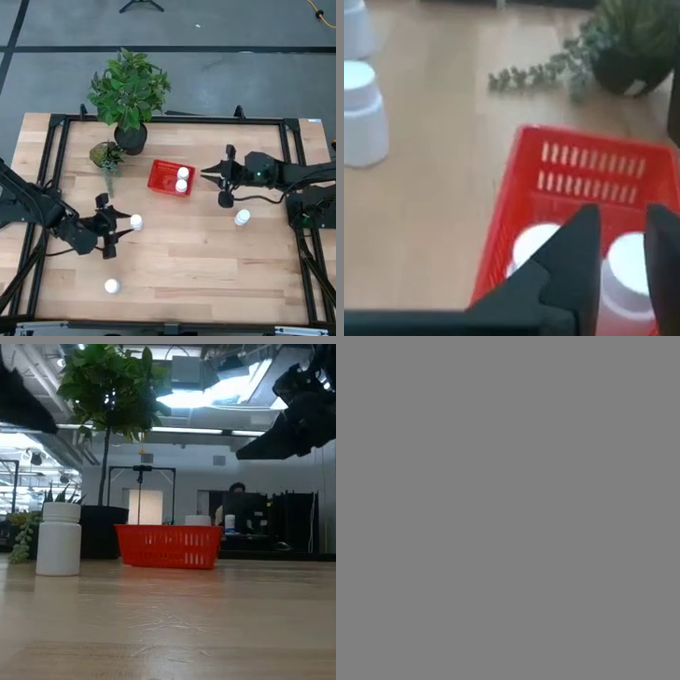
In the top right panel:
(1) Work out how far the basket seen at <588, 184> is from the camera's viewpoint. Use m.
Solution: approx. 0.323m
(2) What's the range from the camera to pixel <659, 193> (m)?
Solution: approx. 0.297m
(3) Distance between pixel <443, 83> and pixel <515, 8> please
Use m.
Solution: approx. 0.199m
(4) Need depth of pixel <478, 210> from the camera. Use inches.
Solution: approx. 12.6in
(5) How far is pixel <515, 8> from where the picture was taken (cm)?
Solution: approx. 57.1cm
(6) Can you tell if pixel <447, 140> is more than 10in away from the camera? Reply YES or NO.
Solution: YES
